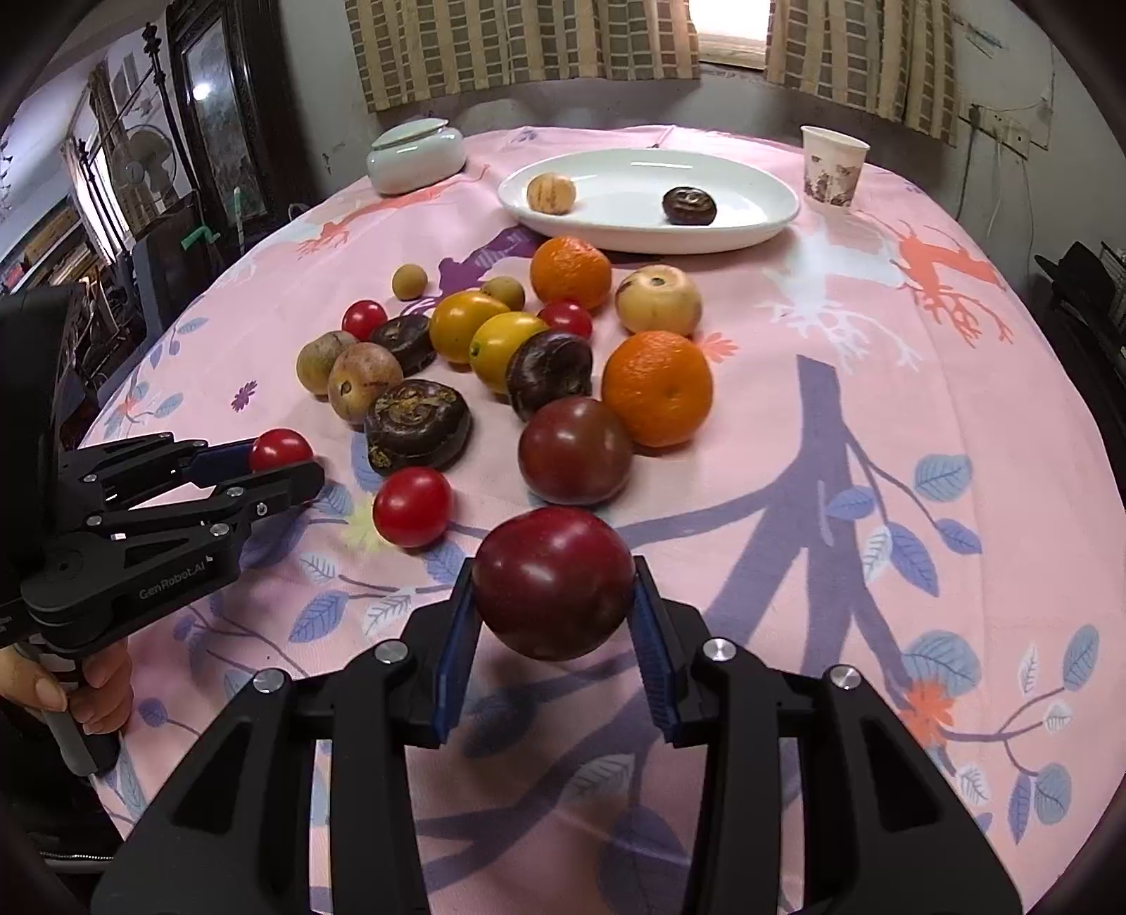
Spin the picture a full turn in its own plane. Which side of the paper cup is the dark red plum on then, left or right? left
Drawing a vertical divider line midway between the dark red plum and the paper cup, which side of it is the dark red plum on, left or right? left
If I poke the left side of the loose red tomato near x=412, y=505, as seen in the image, does it move closer to the dark brown fruit near x=687, y=204? yes
Would a person facing the camera see the loose red tomato near x=412, y=505 to the right of the dark brown fruit near x=687, y=204? yes
If the rule is 'grab the tan fruit near x=549, y=191 unless it is farther from the camera than the dark red plum', should the tan fruit near x=549, y=191 be grabbed? no
If a scanner read this picture from top to bottom, which of the dark brown fruit near x=687, y=204 or the loose red tomato near x=412, y=505 would get scanned first? the dark brown fruit
